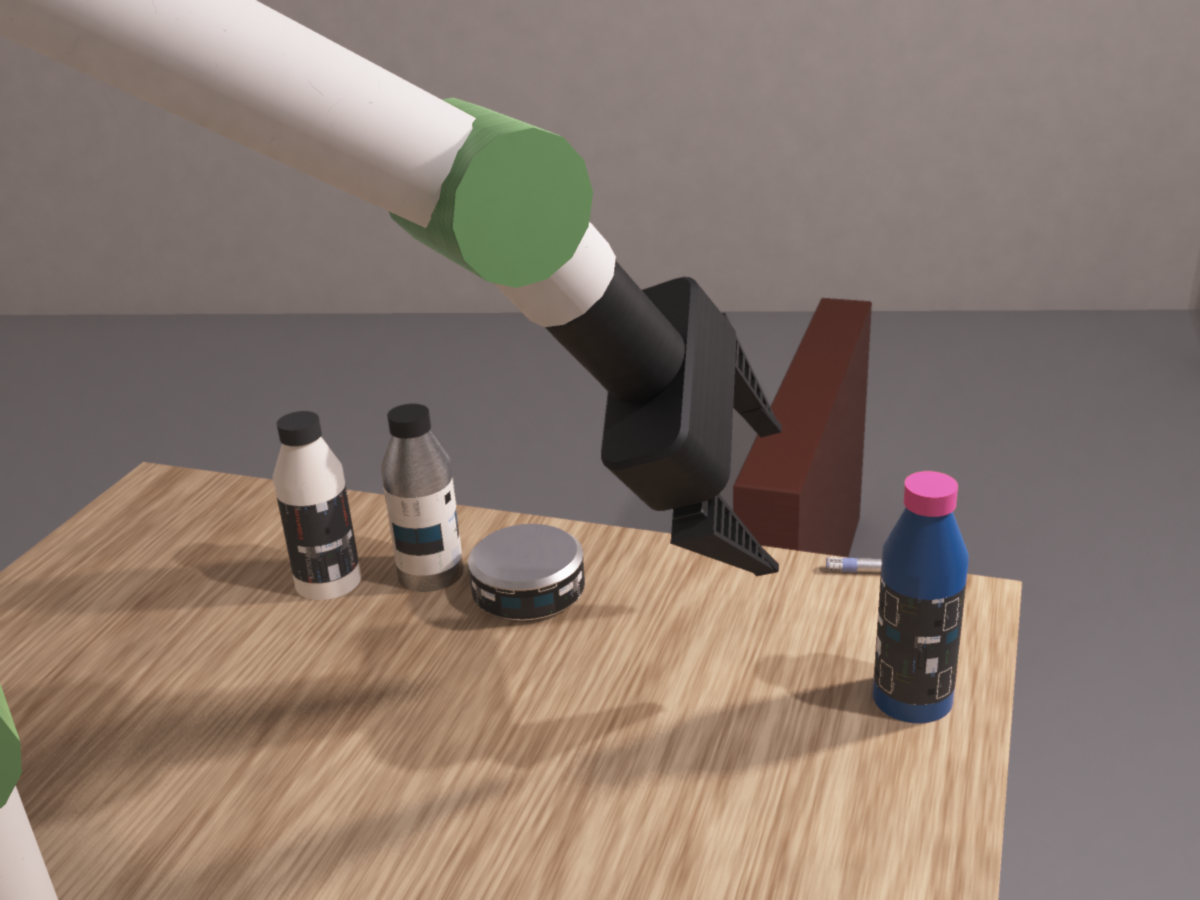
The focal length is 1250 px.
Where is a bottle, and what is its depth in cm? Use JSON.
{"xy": [921, 604], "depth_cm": 74.2}
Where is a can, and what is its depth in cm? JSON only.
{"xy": [526, 572], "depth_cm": 89.4}
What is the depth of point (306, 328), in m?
3.841
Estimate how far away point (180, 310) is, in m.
3.995
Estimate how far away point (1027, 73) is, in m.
3.353
